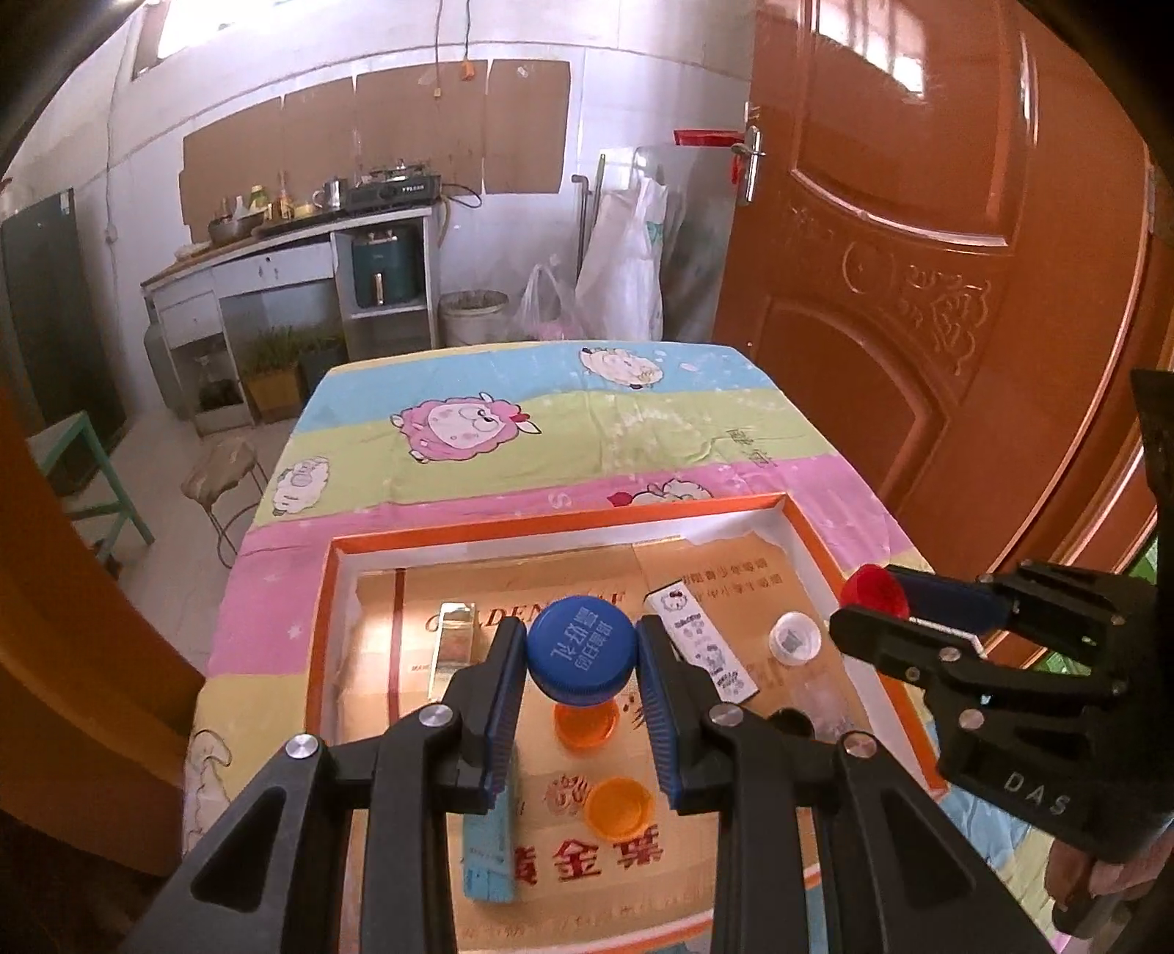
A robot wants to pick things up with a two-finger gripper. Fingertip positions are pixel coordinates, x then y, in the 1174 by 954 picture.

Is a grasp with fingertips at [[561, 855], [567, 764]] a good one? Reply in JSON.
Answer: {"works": false, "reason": "slips"}

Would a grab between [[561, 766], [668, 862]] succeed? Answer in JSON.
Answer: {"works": true}

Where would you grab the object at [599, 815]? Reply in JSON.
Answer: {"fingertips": [[575, 777], [660, 847]]}

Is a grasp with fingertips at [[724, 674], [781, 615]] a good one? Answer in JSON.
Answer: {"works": false, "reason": "slips"}

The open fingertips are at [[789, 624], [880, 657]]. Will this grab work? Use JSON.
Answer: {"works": false, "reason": "finger_hits_object"}

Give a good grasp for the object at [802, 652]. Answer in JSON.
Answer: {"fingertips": [[759, 617], [825, 669]]}

